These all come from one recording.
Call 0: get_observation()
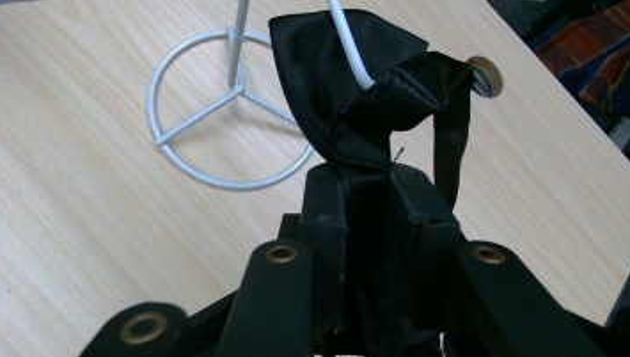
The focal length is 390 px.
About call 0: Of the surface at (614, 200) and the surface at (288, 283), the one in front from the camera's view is the surface at (288, 283).
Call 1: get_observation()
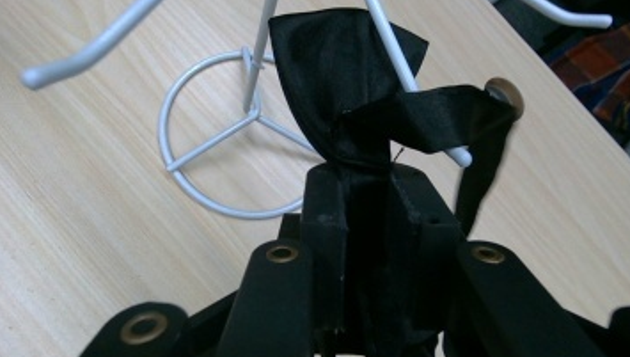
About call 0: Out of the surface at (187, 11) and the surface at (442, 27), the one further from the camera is the surface at (442, 27).
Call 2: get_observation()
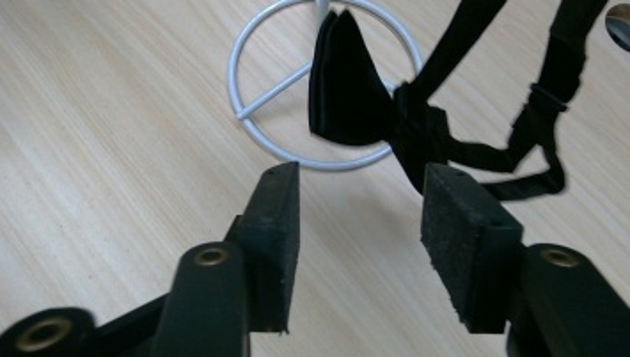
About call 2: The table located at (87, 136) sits 25 cm from the camera.
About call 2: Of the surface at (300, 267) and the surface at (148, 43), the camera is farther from the surface at (148, 43).
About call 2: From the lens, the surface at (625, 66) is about 29 cm away.
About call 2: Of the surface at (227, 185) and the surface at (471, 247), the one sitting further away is the surface at (227, 185).
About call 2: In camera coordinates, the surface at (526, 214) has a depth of 25 cm.
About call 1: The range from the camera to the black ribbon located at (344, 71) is 9 cm.
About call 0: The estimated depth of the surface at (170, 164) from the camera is 29 cm.
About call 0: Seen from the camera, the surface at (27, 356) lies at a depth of 24 cm.
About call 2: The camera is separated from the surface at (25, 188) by 24 cm.
